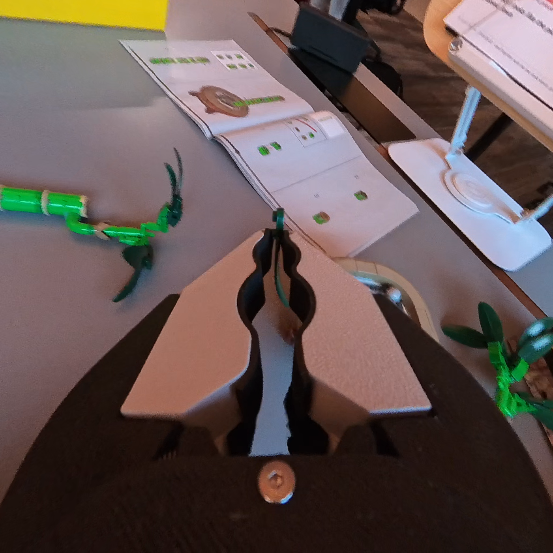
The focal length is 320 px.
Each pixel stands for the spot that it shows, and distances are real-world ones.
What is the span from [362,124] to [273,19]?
1.050ft

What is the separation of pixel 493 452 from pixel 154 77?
0.442 m

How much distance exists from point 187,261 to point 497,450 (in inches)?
8.76

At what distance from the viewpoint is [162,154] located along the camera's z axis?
30.1cm

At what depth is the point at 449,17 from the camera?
319 mm

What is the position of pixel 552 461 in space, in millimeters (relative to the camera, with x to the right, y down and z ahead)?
(214, 142, 249)

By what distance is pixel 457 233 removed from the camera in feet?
1.256

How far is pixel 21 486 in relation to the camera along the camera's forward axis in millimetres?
56

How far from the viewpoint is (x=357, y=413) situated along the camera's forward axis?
66 millimetres

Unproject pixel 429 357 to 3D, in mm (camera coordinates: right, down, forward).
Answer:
(37, 19, 76)

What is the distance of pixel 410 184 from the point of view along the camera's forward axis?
1.354 feet

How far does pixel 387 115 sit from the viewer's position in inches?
19.76

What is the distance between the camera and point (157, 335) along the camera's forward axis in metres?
0.083

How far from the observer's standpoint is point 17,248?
21.4 cm

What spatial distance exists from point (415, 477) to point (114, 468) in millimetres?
51

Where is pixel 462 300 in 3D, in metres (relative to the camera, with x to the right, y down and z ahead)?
(0.188, 0.023, 0.317)
